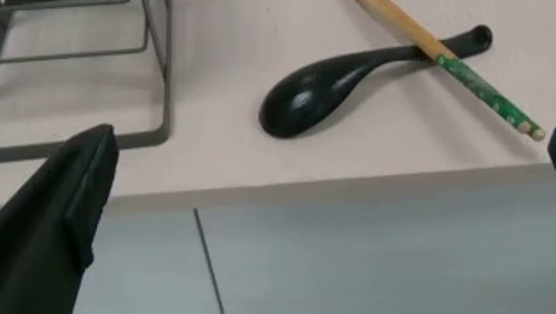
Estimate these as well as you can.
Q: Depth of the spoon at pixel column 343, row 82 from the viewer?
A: About 311 mm.
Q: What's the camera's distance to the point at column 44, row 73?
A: About 355 mm.
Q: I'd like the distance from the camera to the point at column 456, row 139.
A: About 303 mm.
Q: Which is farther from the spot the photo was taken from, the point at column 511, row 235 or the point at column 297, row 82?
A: The point at column 511, row 235.
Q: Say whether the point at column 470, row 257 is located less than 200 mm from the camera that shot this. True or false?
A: False.
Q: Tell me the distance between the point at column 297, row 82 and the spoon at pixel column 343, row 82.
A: About 26 mm.
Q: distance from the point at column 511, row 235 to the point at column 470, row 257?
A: About 36 mm.
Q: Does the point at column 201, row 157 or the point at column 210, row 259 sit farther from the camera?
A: The point at column 210, row 259.
